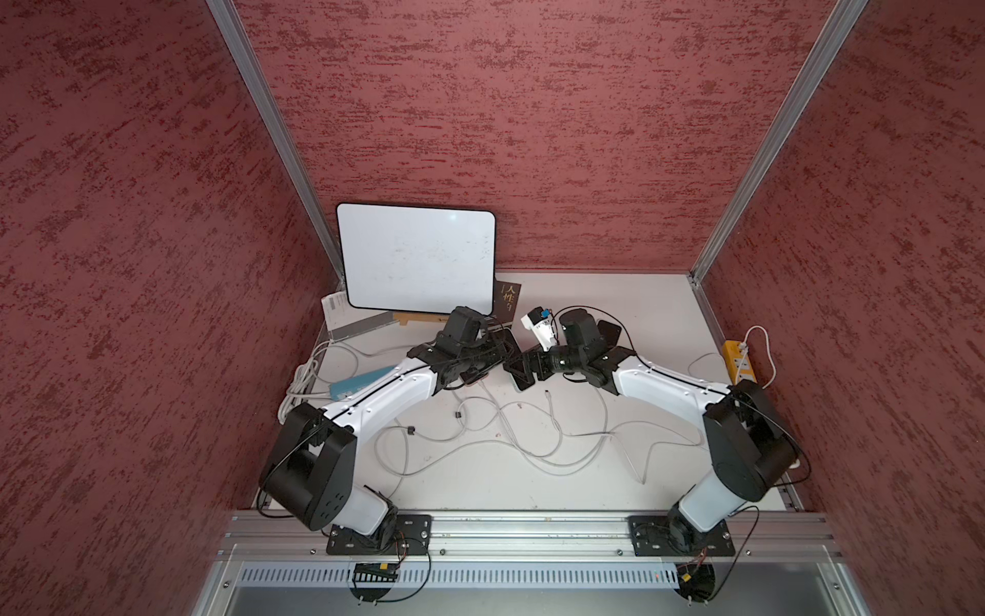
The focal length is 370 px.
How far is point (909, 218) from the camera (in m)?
0.62
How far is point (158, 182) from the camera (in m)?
0.60
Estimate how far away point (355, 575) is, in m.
0.73
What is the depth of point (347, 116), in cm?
88.4
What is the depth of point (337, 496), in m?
0.45
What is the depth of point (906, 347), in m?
0.62
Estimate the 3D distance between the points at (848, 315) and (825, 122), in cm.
41.1
